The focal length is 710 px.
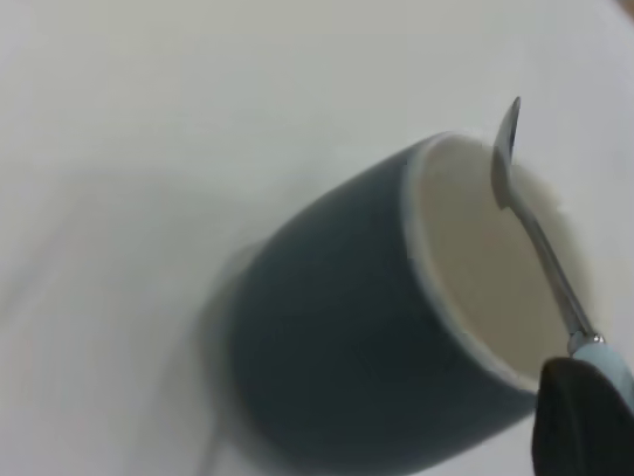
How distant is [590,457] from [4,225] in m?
0.18

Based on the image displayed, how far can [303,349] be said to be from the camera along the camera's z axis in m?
0.20

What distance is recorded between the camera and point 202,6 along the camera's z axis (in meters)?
0.31

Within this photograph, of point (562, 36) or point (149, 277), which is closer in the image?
point (149, 277)

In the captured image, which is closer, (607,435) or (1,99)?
(607,435)

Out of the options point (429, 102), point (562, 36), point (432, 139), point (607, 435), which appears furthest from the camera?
point (562, 36)

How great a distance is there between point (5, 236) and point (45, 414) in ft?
0.18

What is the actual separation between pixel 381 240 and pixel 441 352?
3.2 centimetres

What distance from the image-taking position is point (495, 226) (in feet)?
0.68

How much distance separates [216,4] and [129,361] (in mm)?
172

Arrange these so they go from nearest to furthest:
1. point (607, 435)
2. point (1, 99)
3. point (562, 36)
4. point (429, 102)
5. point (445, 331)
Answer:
point (607, 435) < point (445, 331) < point (1, 99) < point (429, 102) < point (562, 36)

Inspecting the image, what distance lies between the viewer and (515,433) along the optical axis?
1.025 ft

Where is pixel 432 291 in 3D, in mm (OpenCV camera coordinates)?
(28, 13, 175)

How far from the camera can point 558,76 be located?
510 millimetres

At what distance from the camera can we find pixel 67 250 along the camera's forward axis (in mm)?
225

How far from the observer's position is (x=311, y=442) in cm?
21.6

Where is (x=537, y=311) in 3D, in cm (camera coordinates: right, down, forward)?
(6.1, 2.1, 19.8)

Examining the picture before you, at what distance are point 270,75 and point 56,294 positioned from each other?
0.15m

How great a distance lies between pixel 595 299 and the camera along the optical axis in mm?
400

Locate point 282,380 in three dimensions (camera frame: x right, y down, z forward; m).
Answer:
(-0.010, 0.043, 0.215)

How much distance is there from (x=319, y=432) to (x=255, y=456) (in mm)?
31

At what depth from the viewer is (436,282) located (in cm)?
17.6

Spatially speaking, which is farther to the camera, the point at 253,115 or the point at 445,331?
the point at 253,115
